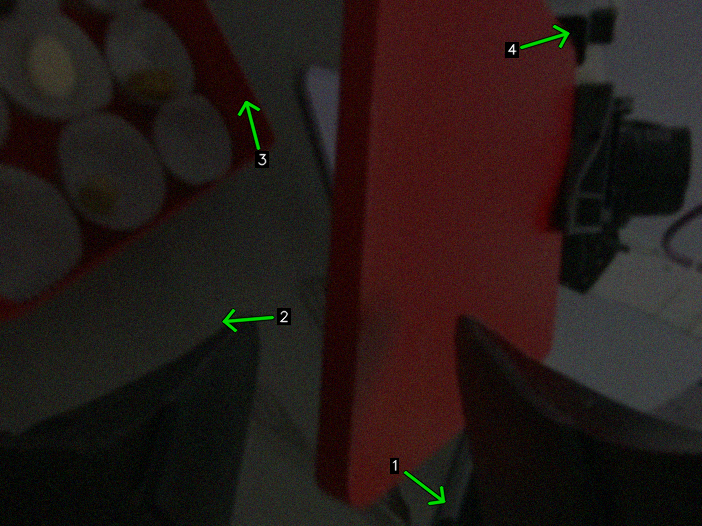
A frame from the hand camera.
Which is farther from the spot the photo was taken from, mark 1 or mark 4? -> Mark 1 is further.
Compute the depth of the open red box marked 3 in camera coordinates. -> That's 403 mm.
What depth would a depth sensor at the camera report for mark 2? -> Depth: 404 mm.
